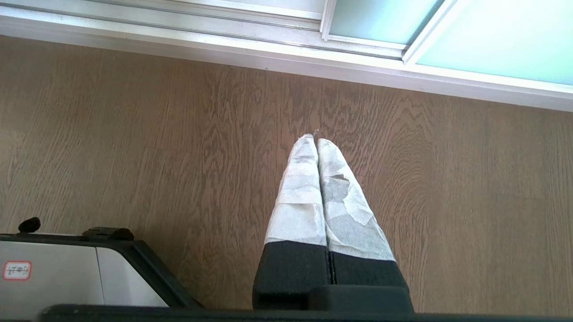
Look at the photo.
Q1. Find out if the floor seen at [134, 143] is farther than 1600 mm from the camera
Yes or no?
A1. No

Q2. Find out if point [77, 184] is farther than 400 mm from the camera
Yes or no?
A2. Yes

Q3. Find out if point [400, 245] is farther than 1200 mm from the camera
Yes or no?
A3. No

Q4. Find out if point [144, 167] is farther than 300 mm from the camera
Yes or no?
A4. Yes

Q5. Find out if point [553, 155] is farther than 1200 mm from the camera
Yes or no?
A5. No

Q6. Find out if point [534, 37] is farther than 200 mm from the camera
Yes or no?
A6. Yes

